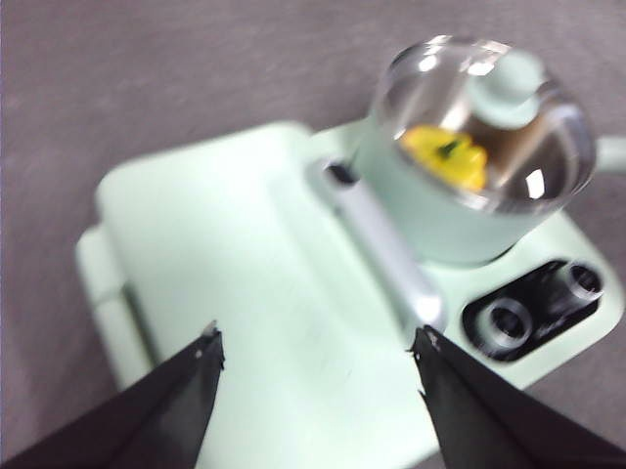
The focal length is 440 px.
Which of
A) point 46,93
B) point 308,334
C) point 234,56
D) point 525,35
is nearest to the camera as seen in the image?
point 308,334

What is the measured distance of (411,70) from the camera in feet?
1.070

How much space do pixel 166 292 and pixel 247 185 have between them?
93 mm

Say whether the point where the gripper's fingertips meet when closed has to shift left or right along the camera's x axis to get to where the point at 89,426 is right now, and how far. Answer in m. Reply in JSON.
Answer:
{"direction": "left", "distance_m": 0.041}

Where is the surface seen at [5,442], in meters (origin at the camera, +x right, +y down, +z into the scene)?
(-0.207, 0.137, 0.290)

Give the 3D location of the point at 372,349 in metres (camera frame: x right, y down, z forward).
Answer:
(0.031, 0.069, 0.269)

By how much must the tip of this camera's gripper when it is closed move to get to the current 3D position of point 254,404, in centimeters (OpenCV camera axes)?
(-3.7, 6.3, 12.2)

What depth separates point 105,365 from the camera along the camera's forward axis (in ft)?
1.062

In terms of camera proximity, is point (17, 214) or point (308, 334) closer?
point (308, 334)

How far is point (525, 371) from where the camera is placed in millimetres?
316

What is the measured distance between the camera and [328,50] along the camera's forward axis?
1.756 feet

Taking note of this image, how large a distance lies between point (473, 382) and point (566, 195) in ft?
0.781

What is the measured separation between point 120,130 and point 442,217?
31.4 cm

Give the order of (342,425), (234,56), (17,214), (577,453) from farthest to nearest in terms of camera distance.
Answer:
(234,56) > (17,214) > (342,425) > (577,453)

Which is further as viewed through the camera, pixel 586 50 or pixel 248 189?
pixel 586 50

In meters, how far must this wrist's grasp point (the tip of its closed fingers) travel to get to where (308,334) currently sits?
0.148

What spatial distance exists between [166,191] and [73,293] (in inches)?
4.83

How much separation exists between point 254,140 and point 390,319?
0.544 feet

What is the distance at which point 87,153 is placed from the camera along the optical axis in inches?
16.02

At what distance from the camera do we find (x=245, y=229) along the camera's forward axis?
0.971ft

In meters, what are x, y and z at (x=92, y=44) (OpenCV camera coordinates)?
(-0.242, -0.203, 0.474)

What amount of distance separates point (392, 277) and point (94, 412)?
20.0 centimetres

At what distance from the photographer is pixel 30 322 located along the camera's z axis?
1.080 feet

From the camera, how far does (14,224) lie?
0.363 meters

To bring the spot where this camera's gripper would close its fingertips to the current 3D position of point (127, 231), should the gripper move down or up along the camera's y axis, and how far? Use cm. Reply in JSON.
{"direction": "up", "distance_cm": 3.2}

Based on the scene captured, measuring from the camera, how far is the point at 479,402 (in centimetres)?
8.1

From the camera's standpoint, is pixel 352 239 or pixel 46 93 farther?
pixel 46 93
